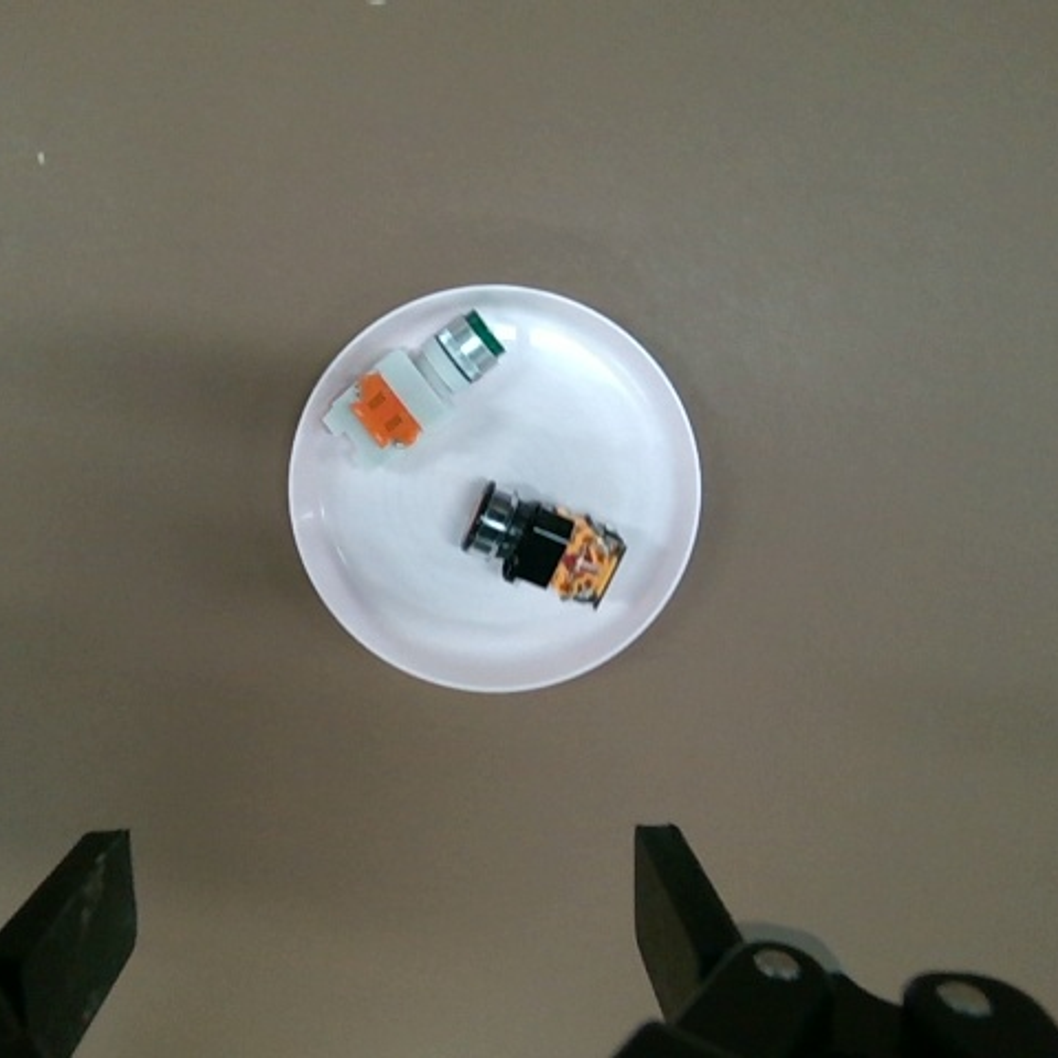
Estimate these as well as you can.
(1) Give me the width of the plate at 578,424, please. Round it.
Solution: 19 cm.
